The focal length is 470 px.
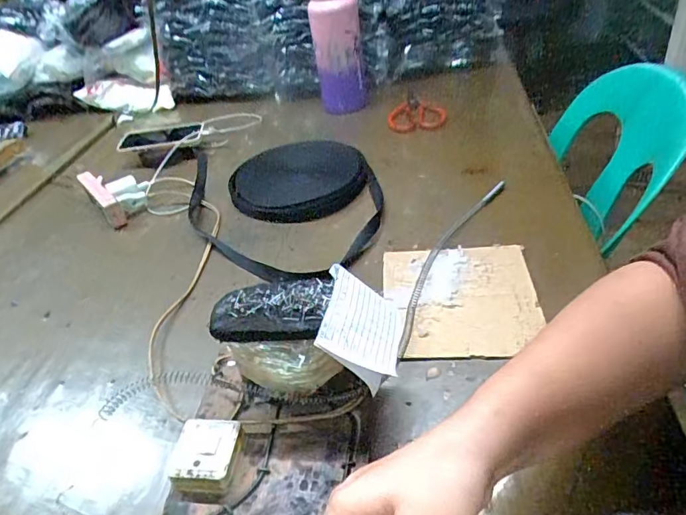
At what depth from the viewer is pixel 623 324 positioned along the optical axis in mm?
302

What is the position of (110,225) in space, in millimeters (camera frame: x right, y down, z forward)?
(-332, -45, 678)

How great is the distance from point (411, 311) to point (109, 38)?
783 mm

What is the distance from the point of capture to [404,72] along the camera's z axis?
99.1 centimetres

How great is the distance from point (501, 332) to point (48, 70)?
0.977m

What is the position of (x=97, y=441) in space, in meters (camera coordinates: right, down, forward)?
(-0.217, 0.163, 0.419)

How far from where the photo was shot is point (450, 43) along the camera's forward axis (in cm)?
98.4

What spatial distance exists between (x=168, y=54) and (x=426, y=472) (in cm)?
89.3

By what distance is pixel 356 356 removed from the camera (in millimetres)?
320

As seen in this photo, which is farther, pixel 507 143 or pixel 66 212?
pixel 507 143

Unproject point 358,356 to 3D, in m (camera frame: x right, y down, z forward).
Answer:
(0.011, 0.067, 0.321)

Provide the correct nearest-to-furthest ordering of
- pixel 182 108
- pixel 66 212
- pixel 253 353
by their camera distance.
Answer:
pixel 253 353 < pixel 66 212 < pixel 182 108

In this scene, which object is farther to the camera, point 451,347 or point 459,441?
point 451,347

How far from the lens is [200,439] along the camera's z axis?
357mm

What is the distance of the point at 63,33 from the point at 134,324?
0.662 meters

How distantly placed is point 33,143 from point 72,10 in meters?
0.272

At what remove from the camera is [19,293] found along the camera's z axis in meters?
0.584

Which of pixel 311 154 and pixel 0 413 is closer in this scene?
pixel 0 413

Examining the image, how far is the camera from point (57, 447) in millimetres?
419

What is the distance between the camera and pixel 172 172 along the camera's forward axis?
79.9 cm

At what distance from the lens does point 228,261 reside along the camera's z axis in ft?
1.933

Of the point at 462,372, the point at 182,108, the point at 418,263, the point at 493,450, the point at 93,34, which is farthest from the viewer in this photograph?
the point at 182,108

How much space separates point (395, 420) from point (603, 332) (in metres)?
0.183
